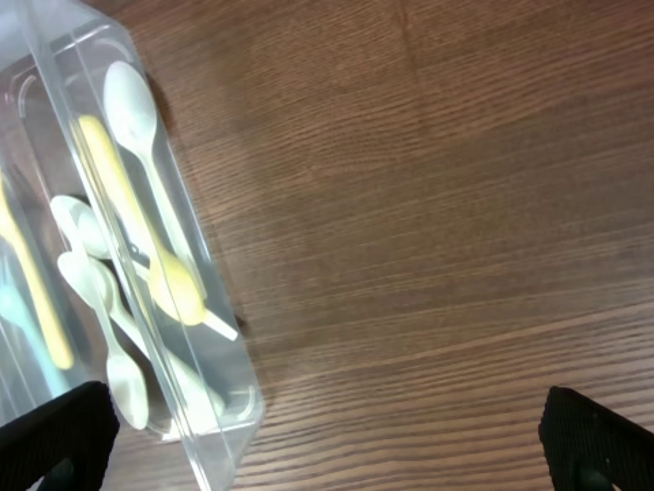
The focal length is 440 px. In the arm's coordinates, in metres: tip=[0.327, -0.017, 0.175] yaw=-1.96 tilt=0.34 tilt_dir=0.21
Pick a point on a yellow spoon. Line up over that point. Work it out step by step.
Yellow spoon: pixel (181, 304)
Where the gripper would land: (386, 256)
Gap right in the picture ≈ -0.134 m
Gap up in the picture ≈ -0.037 m
Picture right, in the arm's axes = (cos(yaw), sin(yaw)) = (cos(-1.96), sin(-1.96)) = (-0.379, -0.925)
Picture up, in the arm's axes = (-sin(yaw), cos(yaw)) = (0.925, -0.379)
Move = gap right · picture right + gap up · picture up = -0.134 · (-0.379, -0.925) + (-0.037) · (0.925, -0.379) = (0.017, 0.138) m
Goal = tip + move = (0.327, -0.017) + (0.017, 0.138) = (0.344, 0.121) m
Length of the move = √(0.017² + 0.138²) = 0.139 m
Lined up before the move (within 0.02 m)? 0.139 ≥ 0.02, so no
